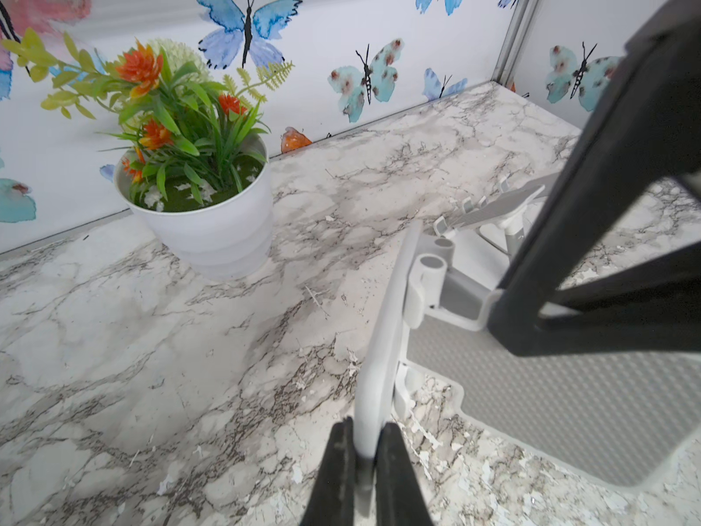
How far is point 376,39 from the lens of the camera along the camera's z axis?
0.472m

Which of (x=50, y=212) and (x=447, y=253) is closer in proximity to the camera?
(x=447, y=253)

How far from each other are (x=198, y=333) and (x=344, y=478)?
10.90 inches

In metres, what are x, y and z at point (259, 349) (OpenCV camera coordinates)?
(-0.090, 0.080, 0.293)

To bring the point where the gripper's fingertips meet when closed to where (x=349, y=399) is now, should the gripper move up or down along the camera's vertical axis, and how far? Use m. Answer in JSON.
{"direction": "down", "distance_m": 0.066}

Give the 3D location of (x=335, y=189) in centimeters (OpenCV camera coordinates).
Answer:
(-2.1, -9.9, 43.0)

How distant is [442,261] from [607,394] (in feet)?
0.176

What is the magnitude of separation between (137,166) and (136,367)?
0.561 ft

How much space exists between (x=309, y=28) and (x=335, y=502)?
0.494 metres

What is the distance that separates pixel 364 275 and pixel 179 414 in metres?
0.217

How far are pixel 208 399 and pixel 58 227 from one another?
12.49 inches

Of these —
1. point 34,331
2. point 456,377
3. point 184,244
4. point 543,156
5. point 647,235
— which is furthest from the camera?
point 543,156

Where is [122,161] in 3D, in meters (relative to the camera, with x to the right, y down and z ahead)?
(-0.199, -0.083, 0.265)

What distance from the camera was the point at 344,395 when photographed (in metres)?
0.271

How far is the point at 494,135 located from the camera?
1.734 feet

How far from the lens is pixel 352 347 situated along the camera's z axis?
296 mm

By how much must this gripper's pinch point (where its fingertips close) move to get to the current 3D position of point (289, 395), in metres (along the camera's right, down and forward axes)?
(-0.058, 0.062, 0.175)

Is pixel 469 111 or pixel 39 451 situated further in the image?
pixel 469 111

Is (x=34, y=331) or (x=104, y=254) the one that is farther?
(x=104, y=254)

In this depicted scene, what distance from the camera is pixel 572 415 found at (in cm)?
7.8

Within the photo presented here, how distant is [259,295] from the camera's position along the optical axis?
327 mm

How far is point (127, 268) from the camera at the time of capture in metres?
0.342

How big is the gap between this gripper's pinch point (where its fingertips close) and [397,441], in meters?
0.017

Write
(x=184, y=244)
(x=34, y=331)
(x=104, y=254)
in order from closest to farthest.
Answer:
(x=184, y=244)
(x=34, y=331)
(x=104, y=254)

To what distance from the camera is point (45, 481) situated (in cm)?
23.1

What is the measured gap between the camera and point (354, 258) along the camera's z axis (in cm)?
35.9

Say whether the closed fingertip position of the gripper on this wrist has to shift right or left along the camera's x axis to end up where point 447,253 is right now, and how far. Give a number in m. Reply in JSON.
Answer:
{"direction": "right", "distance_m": 0.033}
